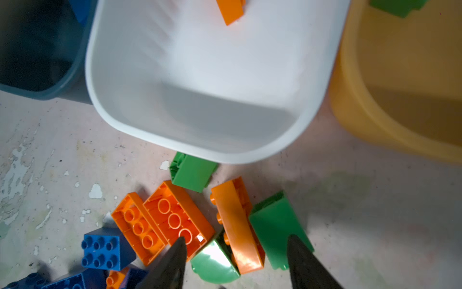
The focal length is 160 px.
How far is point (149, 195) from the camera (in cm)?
17.9
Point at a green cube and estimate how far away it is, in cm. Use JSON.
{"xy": [212, 265], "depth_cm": 12.7}
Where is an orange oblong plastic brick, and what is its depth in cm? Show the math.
Location: (135, 223)
Opposite edges: (121, 201), (157, 254)
Size in the image = √((157 − 121)² + (254 − 201)²) = 64 px
Actual size ≈ 6.4 cm
Depth = focal length × actual size ÷ size in the image = 160 × 6.4 ÷ 64 = 16.0 cm
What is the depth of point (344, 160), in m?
0.135
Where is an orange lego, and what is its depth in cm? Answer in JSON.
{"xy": [228, 197], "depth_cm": 12.5}
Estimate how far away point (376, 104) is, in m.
0.074
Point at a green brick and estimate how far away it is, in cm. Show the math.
Location: (273, 219)
Opposite edges: (260, 242), (299, 222)
Size in the image = √((299 − 260)² + (242 − 222)²) = 44 px
Actual size ≈ 3.1 cm
Depth = focal length × actual size ÷ size in the image = 160 × 3.1 ÷ 44 = 11.3 cm
